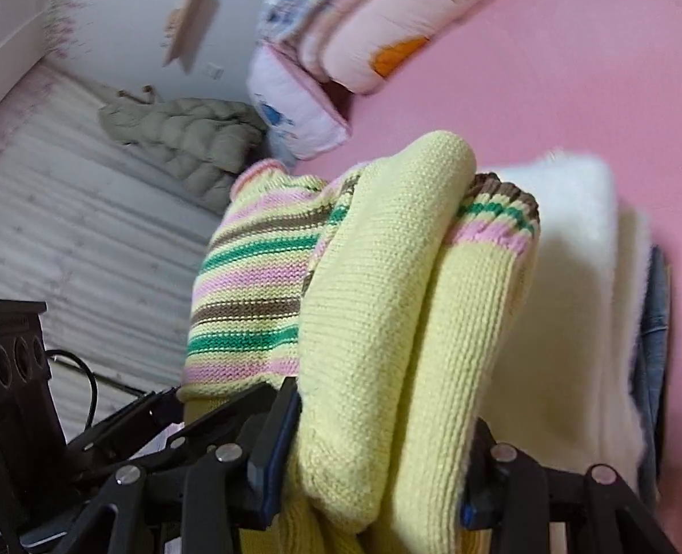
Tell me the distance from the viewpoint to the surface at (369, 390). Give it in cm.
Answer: around 7.6 centimetres
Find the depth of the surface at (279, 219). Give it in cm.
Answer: around 15.3 centimetres
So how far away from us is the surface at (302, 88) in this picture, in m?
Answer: around 0.868 metres
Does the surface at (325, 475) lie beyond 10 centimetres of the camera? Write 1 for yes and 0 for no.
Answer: 0
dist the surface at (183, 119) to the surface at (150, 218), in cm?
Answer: around 55.0 centimetres
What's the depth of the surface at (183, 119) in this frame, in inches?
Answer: around 54.2 inches
